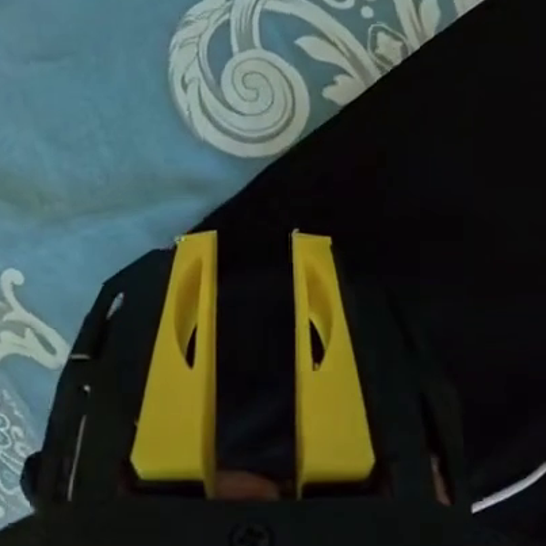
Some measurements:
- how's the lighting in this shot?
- pretty dim, with deep shadows
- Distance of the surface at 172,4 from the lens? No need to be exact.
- 138 mm
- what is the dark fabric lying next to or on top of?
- the dark fabric is lying on the blue fabric with the pale swirly pattern.
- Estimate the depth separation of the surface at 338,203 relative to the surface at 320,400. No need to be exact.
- 82 mm
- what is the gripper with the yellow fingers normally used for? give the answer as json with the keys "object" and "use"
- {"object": "gripper", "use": "grasping and holding objects"}
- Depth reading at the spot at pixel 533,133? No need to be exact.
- 145 mm
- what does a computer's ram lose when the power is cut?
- the data stored in it
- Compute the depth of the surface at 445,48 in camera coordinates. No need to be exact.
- 142 mm
